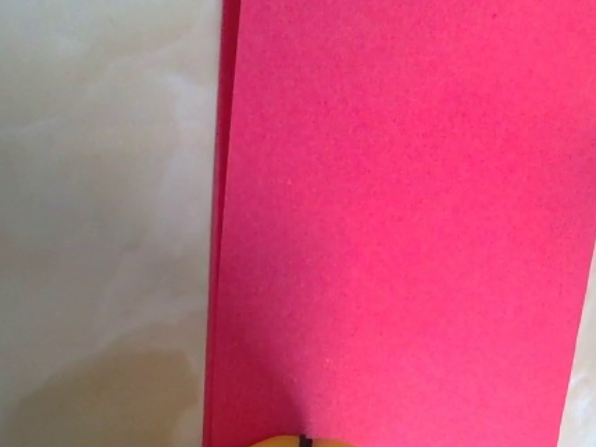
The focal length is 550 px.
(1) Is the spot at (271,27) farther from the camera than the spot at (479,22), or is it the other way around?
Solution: The spot at (479,22)
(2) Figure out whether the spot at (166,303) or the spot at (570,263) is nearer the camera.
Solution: The spot at (166,303)
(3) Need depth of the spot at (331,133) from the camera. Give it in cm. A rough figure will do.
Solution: ~8 cm
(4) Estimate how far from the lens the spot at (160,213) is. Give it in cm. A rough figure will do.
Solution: ~7 cm
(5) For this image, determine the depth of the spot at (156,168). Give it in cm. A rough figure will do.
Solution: ~7 cm
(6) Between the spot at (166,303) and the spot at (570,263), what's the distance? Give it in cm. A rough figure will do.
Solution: ~10 cm
